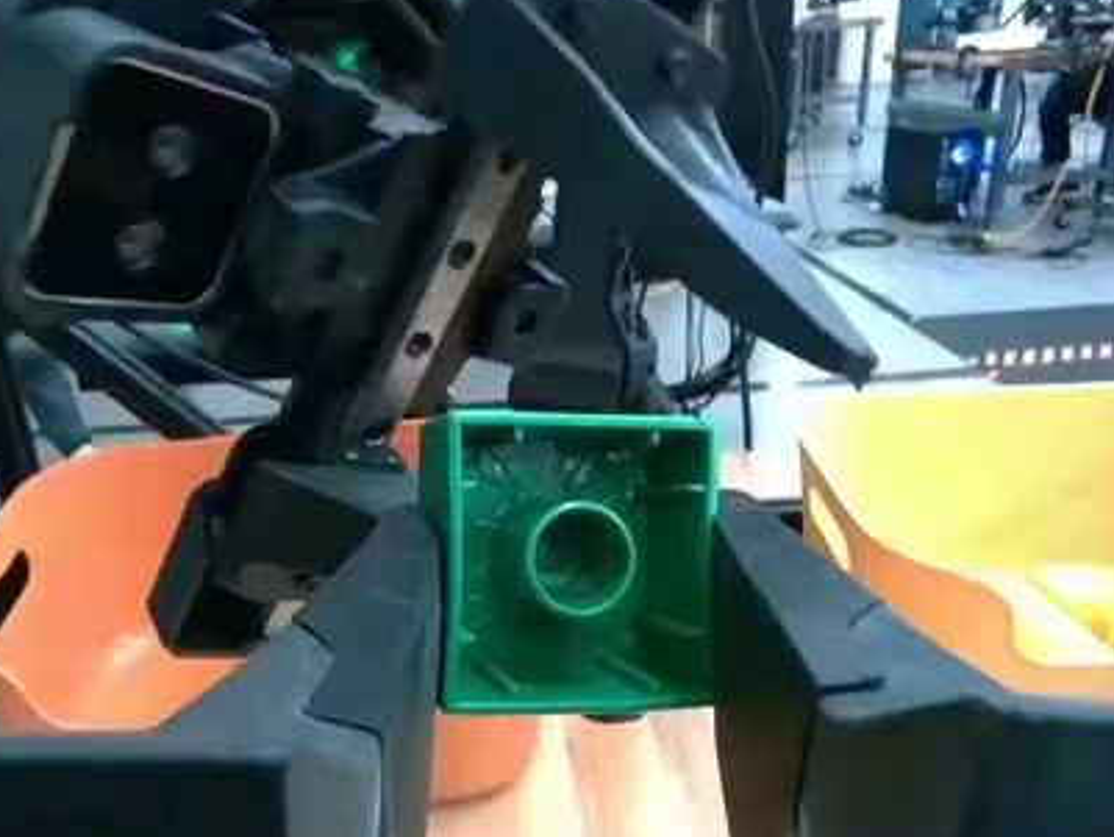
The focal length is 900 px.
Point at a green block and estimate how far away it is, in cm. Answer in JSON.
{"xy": [570, 499], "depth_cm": 10.2}
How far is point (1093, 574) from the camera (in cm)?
48.9
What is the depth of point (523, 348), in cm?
19.9
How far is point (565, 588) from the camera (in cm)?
10.1
